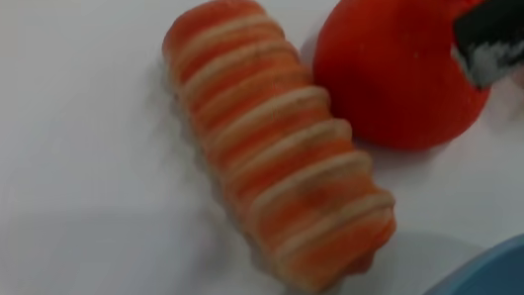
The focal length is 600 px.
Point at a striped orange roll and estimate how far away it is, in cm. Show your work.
Location: (278, 184)
Edge pixels: (189, 10), (353, 273)
Span in the image = sqrt((353 - 189)^2 + (273 - 10)^2) = 310 px
Actual span ≈ 13.8 cm
Depth = focal length * actual span / span in the image = 600 * 13.8 / 310 = 26.7 cm
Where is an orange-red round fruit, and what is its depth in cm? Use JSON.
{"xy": [400, 55], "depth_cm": 25.1}
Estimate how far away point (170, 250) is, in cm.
26.8
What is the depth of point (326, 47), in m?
0.280
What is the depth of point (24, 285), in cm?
26.3
